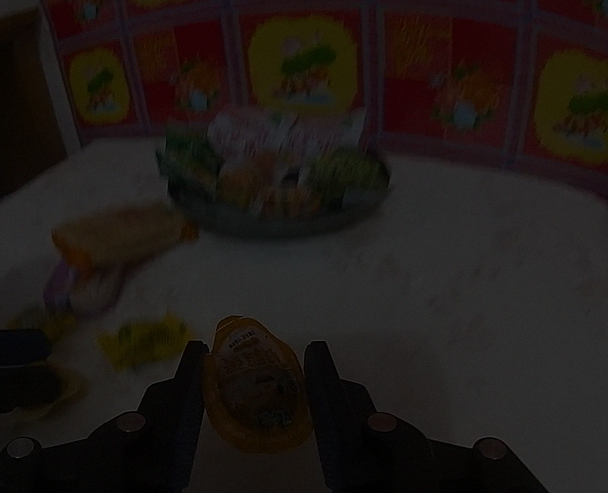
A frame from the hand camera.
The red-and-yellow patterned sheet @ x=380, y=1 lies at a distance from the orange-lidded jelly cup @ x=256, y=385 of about 33.0 cm.
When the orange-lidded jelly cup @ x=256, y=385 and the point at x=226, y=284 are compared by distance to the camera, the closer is the orange-lidded jelly cup @ x=256, y=385.
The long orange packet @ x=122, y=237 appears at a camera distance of 19.7 cm.
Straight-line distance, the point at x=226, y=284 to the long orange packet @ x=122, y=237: 6.7 cm.
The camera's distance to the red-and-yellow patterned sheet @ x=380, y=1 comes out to 28.3 cm.
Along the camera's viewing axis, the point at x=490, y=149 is 33.3 cm out.
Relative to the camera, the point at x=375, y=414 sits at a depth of 8.0 cm.
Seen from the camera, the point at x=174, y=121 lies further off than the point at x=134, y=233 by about 22.4 cm.
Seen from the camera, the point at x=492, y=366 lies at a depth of 15.5 cm.
